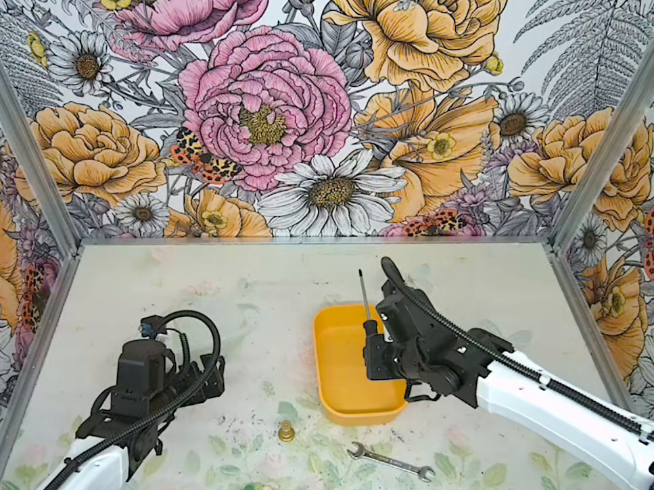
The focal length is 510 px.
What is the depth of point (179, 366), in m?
0.778
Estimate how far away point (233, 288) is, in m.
1.152
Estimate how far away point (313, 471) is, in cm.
88.5
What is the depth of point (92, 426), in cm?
61.8
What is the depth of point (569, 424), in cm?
49.9
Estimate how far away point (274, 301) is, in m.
1.122
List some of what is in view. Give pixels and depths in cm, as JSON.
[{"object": "silver open-end wrench", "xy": [360, 451], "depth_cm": 90.3}]
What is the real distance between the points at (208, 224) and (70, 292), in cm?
34.9
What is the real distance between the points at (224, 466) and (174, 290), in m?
0.419
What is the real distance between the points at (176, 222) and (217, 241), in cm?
10.9
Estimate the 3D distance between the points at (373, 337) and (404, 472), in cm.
29.0
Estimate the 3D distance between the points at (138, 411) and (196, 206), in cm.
65.0
